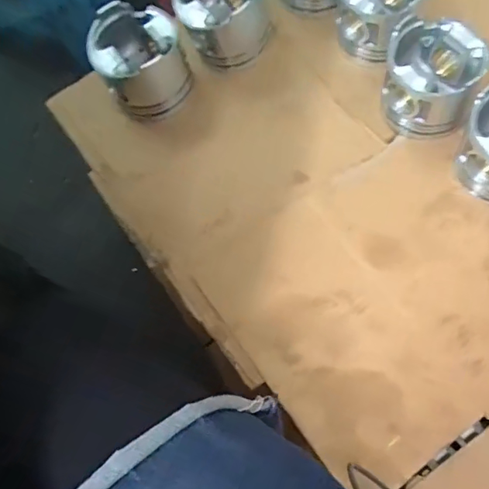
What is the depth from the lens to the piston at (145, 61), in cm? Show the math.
Edges: (148, 6), (148, 120)
Actual size across the view ≈ 14.8 cm
Size in pixels = 120 − 6 = 114 px
Focal length ≈ 500 px
Distance = focal length × actual size / size in pixels = 500 × 14.8 / 114 = 64.9 cm
